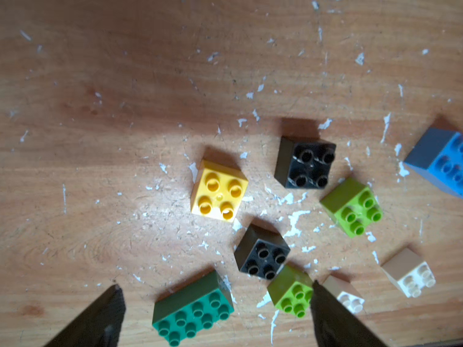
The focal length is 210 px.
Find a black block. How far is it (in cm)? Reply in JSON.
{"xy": [305, 155], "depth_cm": 13.9}
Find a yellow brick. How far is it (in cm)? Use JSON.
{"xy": [220, 188], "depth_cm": 13.4}
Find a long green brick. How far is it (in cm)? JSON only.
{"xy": [199, 305], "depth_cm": 17.1}
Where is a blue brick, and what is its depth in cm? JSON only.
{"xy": [444, 157], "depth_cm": 15.7}
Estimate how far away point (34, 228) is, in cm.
14.8
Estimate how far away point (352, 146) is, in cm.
16.5
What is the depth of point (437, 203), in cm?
20.0
